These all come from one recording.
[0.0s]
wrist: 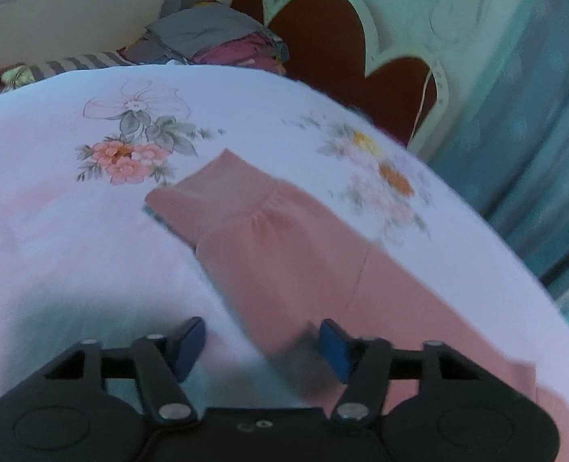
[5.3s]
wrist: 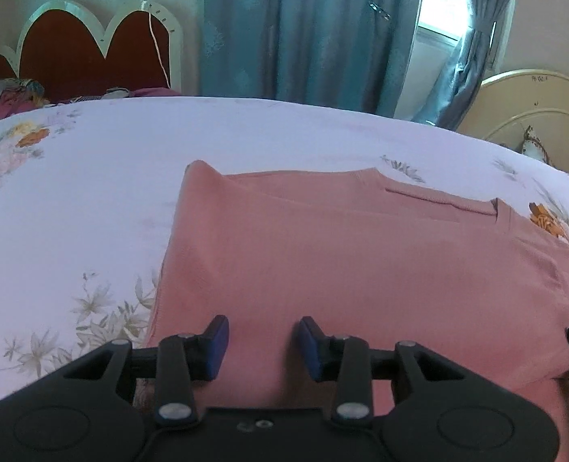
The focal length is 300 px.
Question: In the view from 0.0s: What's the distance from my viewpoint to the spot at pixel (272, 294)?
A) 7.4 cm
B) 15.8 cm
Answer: B)

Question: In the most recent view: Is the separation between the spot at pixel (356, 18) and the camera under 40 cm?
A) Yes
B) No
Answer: B)

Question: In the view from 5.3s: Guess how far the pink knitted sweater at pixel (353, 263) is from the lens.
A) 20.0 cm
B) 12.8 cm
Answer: A)

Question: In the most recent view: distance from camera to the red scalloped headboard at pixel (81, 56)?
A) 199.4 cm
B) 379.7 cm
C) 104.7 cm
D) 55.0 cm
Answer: C)

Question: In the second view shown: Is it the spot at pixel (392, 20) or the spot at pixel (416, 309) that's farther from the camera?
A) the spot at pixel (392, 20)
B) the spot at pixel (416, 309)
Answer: A)

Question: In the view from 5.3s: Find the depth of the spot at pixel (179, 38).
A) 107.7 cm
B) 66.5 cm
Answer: A)

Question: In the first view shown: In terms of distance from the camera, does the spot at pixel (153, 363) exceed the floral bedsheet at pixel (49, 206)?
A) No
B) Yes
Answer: A)

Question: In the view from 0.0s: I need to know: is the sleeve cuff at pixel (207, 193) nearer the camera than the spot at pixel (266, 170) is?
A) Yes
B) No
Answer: A)

